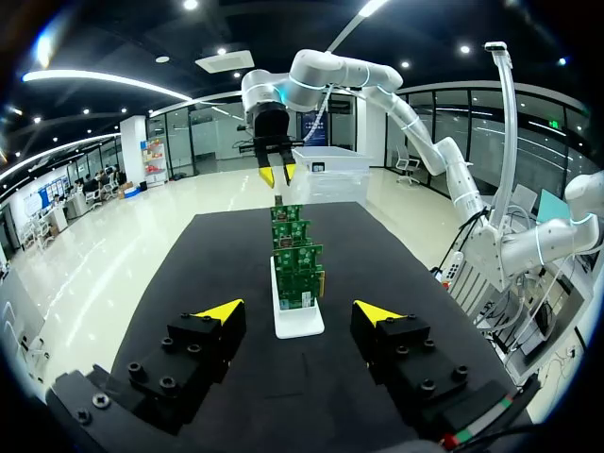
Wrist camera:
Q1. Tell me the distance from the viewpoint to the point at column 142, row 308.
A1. 0.300 m

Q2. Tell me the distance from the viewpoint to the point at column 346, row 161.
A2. 2.457 m

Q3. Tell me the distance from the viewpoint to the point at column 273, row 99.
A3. 0.363 m

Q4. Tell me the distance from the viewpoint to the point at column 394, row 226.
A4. 2.342 m

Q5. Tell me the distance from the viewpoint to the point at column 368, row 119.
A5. 4.640 m

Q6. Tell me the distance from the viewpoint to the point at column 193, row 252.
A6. 0.505 m

